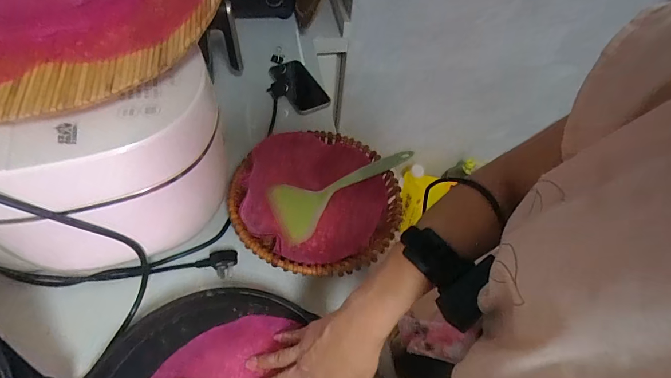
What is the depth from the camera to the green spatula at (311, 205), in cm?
59.3
